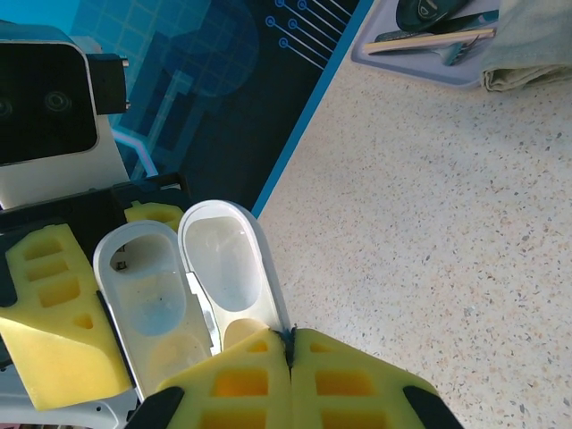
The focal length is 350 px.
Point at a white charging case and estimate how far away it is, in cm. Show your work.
Pixel: (189, 292)
Opposite edges: (113, 319), (272, 262)
Size in pixels = √((272 - 113)² + (319 - 262)²) = 169 px
True size ≈ 4.5 cm
Depth = focal length · true size / size in pixels = 350 · 4.5 / 169 = 9.3 cm
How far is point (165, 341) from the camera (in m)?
0.097
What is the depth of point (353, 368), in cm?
6.9
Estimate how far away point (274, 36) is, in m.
0.649
